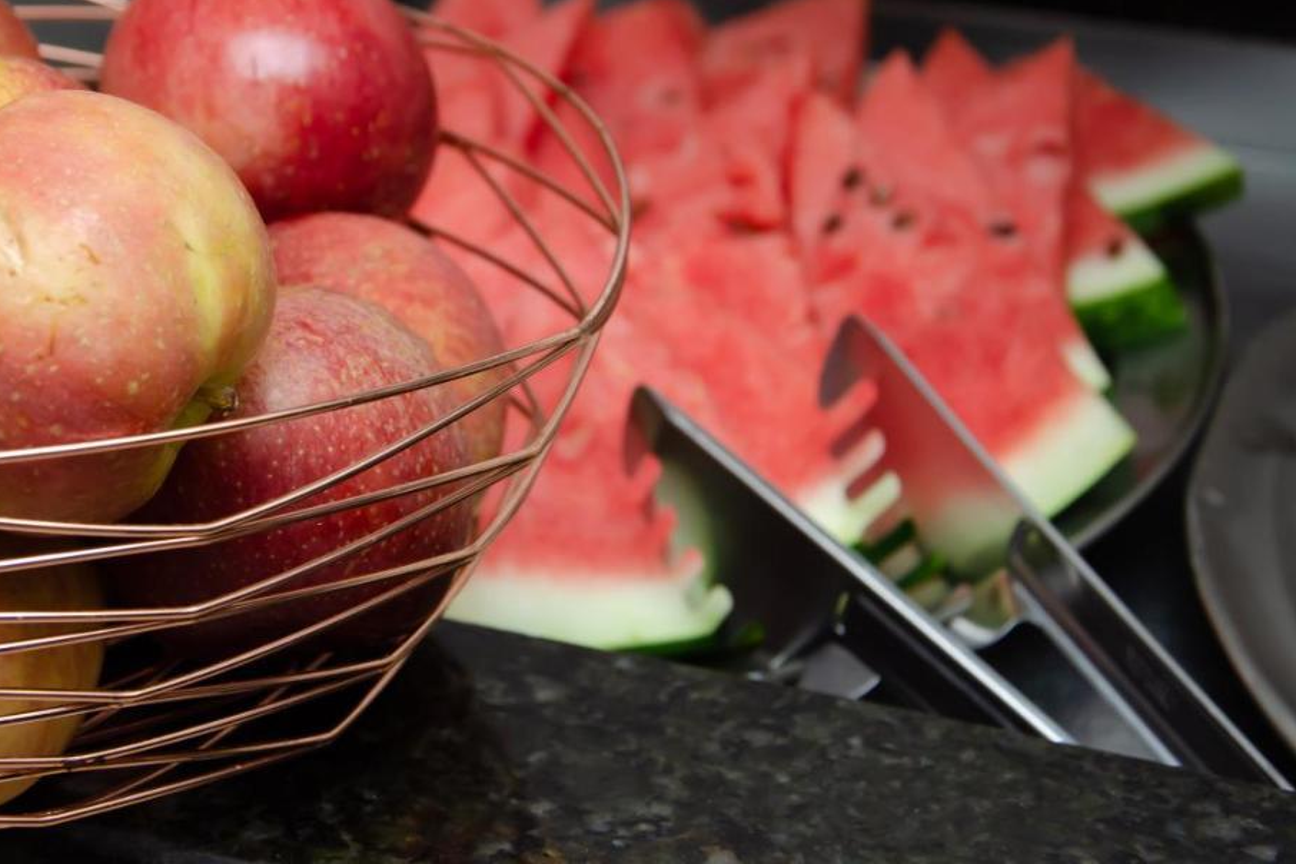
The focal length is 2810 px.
Operator: What's the distance to the spot at pixel <946, 529> from the camera position?
1) 69 cm
2) 152 cm
Robot: 1
Operator: Can you measure the red apple at <60, 303> to the spot at pixel <946, 529>?
1) 8 cm
2) 29 cm
3) 16 cm
Robot: 2
Operator: Could you estimate how far the serving tongs at <814, 590> is from the camera?
1) 119 cm
2) 226 cm
3) 428 cm
4) 63 cm
Robot: 4
Operator: Distance from the serving tongs at <814, 590> to the spot at pixel <143, 273>?
1) 36 cm
2) 21 cm
3) 13 cm
4) 62 cm
Robot: 2
Operator: Range to the red apple at <60, 303>?
1) 23 cm
2) 11 cm
3) 48 cm
Robot: 3
Operator: Along the viewing direction, how far away is the spot at pixel <132, 72>?
1) 103 cm
2) 178 cm
3) 59 cm
4) 34 cm
Robot: 3
Operator: Give me the direct distance from the spot at pixel <132, 72> to the spot at pixel <1288, 442>.
1) 63 cm
2) 116 cm
3) 35 cm
4) 19 cm
Robot: 3
